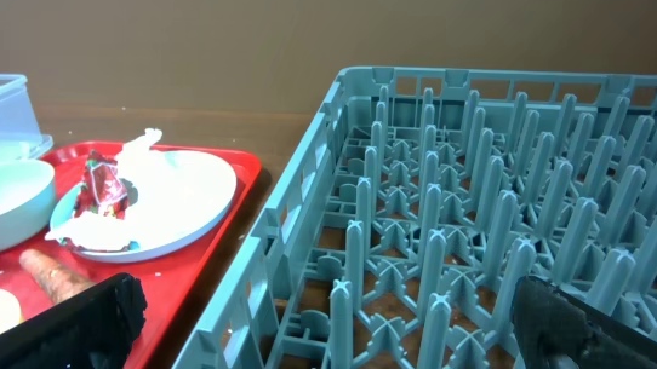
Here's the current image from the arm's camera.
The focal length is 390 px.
- Could the gripper sweep through the whole left half of the photo and hit the carrot?
= yes
- To shove the carrot toward the middle of the image, which side of it do you press on, left or right?
= left
